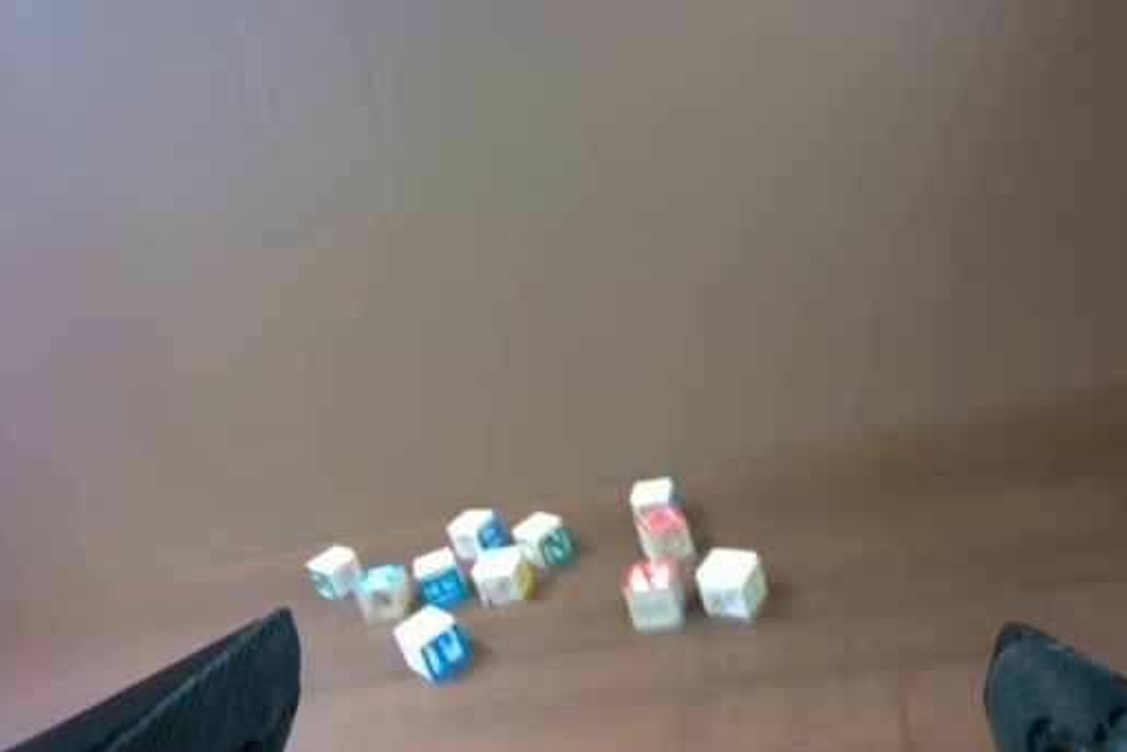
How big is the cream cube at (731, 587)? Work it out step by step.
Real span ~ 4.1 cm
Edge pixels: (731, 550), (731, 618)
Apparent span = 618 - 550 = 68 px
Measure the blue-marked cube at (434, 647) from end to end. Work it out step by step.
Real span ~ 4.6 cm
Edge pixels: (417, 613), (449, 676)
Apparent span = sqrt((449 - 417)**2 + (676 - 613)**2) = 71 px
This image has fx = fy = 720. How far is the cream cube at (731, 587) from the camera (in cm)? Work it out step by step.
Distance = focal length * real span / apparent span = 720 * 4.1 / 68 = 43.4 cm
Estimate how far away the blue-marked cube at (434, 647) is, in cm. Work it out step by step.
Distance = focal length * real span / apparent span = 720 * 4.6 / 71 = 46.6 cm
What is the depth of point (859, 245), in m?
0.57
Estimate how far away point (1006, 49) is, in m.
0.51
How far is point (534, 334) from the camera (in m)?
0.61
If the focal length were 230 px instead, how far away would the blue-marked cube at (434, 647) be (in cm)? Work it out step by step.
Distance = focal length * real span / apparent span = 230 * 4.6 / 71 = 14.9 cm
